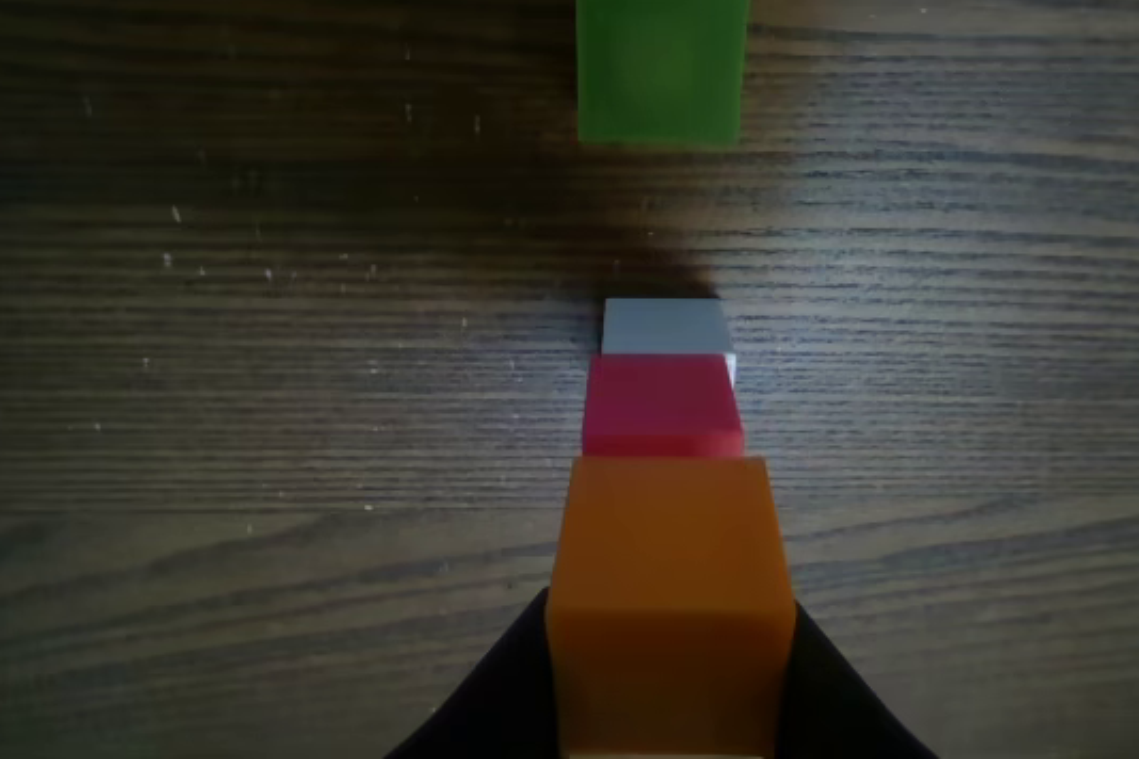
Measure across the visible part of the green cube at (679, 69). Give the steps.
Real span ≈ 2.5 cm
Edges: (579, 69), (743, 69)
Span in pixels = 743 - 579 = 164 px
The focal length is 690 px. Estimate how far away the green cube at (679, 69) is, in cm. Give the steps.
Depth = focal length * real span / span in pixels = 690 * 2.5 / 164 = 10.5 cm
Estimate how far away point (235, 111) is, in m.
0.131
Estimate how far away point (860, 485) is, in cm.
18.1
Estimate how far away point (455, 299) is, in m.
0.151
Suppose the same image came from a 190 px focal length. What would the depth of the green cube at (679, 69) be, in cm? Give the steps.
Depth = focal length * real span / span in pixels = 190 * 2.5 / 164 = 2.9 cm
